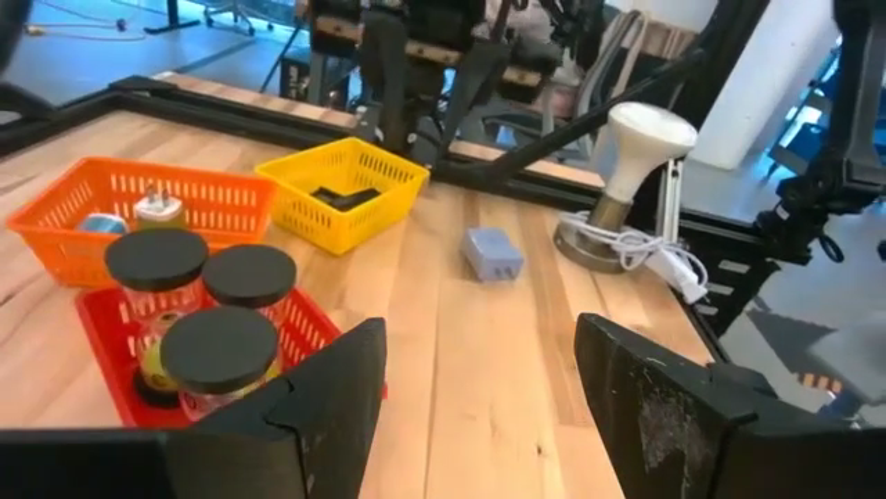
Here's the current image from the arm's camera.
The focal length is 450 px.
**Question:** If the red basket near (309, 331) were pushed directly away from the centre of the photo, which way would it move in the image, left or right?
**Answer:** left

**Question:** With sorted(objs, key=lambda o: o.x), would the red basket near (309, 331) appear after or before a detection at the image's centre column?
**Answer:** before

